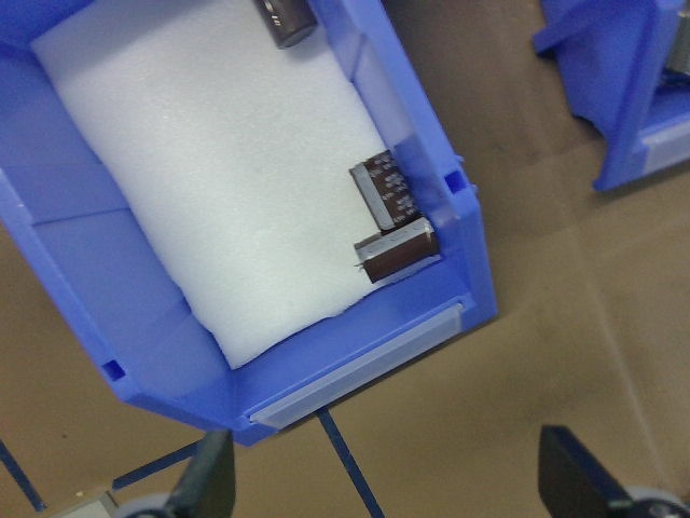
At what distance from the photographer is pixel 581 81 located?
1.090ft

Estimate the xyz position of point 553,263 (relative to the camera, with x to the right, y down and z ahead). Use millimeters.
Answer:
(158, 4, 385)

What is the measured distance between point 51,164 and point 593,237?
0.369m

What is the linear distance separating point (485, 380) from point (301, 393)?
0.171 metres

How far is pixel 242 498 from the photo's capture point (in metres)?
0.413

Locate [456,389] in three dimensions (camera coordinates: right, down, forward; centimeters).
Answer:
(8.6, 10.5, 40.1)

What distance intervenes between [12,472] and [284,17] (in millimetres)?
408

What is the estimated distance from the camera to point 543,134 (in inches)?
14.48

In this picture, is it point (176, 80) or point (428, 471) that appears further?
point (428, 471)

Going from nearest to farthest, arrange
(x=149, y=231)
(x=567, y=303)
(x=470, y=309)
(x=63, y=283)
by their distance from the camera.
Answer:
(x=63, y=283) < (x=470, y=309) < (x=149, y=231) < (x=567, y=303)

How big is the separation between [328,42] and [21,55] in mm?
187

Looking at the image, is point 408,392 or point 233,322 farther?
point 408,392

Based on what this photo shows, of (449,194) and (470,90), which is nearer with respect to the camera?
(449,194)

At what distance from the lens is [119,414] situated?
0.396 meters

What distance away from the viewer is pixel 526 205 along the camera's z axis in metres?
0.377

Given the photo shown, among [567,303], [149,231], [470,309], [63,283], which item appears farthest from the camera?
[567,303]

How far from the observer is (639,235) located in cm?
38.3

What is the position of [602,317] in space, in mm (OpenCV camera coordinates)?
(200, 47, 394)

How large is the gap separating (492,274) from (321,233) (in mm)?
140

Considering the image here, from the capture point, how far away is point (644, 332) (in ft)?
1.303

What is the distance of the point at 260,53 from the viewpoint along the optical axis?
323 millimetres

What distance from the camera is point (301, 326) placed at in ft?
1.177

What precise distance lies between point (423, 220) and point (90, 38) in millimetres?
242
